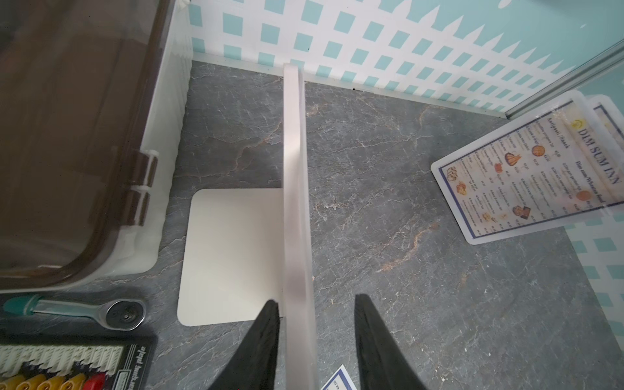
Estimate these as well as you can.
**Question:** farther from camera: pixel x=416, y=118 or pixel x=484, y=175?
**Answer:** pixel x=416, y=118

**Question:** farther from camera: pixel x=237, y=191 or pixel x=448, y=246?
**Answer:** pixel x=448, y=246

**Question:** farther from camera: pixel x=337, y=115 or pixel x=423, y=106?
**Answer:** pixel x=423, y=106

**Question:** Check whether the distance from the camera to pixel x=477, y=174 exceeds 80 cm. True or false?
**Answer:** false

